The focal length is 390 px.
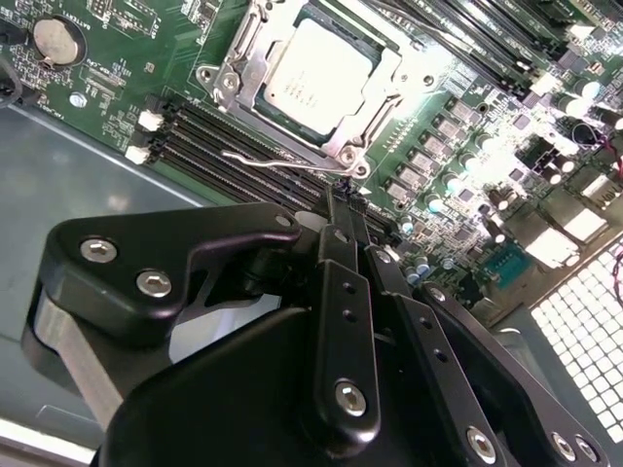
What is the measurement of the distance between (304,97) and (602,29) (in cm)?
13.9

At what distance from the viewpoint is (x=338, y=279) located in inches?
3.73

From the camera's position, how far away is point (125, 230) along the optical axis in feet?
0.263

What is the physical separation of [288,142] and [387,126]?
53 millimetres

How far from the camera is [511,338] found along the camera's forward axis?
205mm

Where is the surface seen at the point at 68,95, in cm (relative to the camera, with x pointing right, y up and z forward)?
(-12.6, 7.1, 19.8)

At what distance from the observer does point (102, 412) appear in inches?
2.53

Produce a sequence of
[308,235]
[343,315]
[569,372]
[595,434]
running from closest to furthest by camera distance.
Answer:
[343,315] → [308,235] → [595,434] → [569,372]

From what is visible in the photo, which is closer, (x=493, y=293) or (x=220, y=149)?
(x=220, y=149)

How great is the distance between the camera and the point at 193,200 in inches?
8.68

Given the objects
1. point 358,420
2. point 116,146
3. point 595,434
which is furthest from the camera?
point 116,146

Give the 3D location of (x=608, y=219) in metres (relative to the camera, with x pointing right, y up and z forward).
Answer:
(0.153, 0.006, 0.195)

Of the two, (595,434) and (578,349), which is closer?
(595,434)

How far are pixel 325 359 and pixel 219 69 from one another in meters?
0.160

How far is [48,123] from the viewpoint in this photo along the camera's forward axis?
7.90 inches

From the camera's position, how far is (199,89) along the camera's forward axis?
194mm

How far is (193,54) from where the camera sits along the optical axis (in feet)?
0.609

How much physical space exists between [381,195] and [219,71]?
10.7cm

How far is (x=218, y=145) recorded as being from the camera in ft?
0.674

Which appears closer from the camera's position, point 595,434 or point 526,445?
point 526,445

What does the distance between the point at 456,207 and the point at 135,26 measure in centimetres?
19.1

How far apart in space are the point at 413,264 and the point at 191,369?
0.651ft

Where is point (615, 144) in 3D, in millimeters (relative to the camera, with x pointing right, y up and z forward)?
(156, 44, 194)
